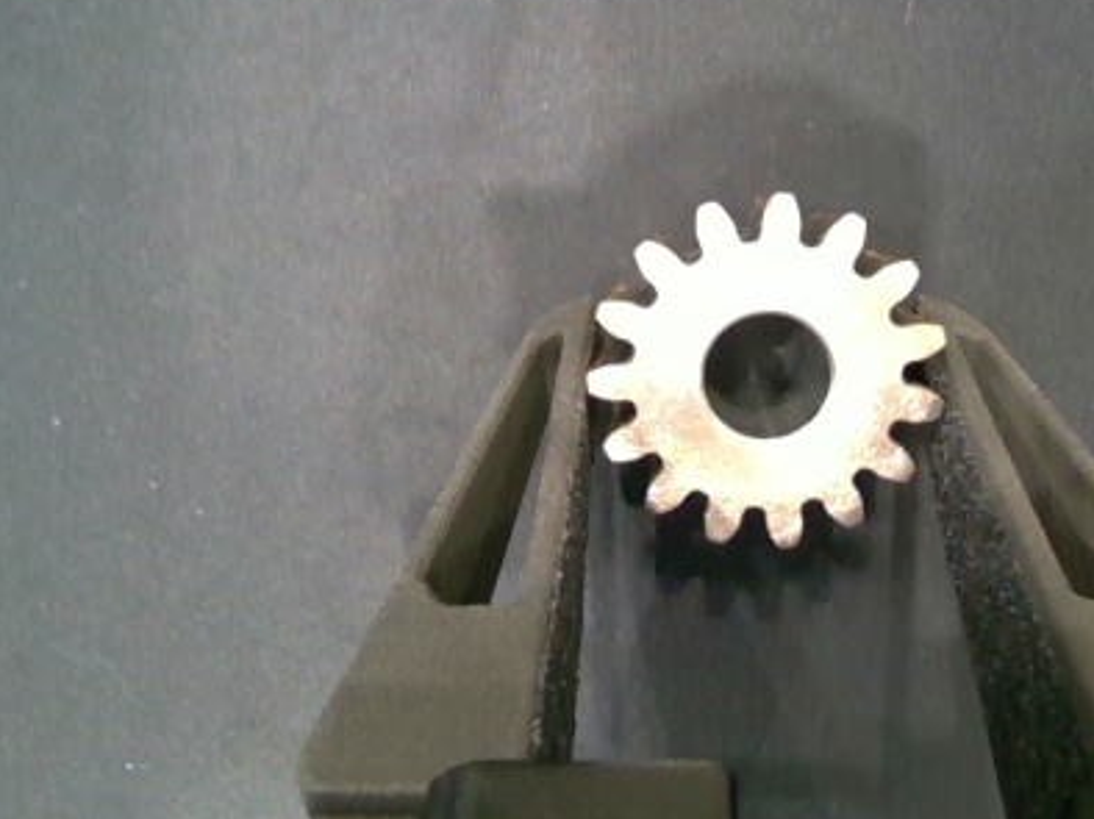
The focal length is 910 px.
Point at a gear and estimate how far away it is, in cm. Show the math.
Pixel: (770, 281)
Edge pixels: (754, 506), (779, 196)
Size in pixels = √((779 − 754)² + (506 − 196)²) = 311 px
Real size ≈ 3.6 cm
Distance = focal length × real size / size in pixels = 910 × 3.6 / 311 = 10.5 cm
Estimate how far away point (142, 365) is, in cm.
13.0
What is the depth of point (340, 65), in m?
0.122
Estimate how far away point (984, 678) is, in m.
0.092
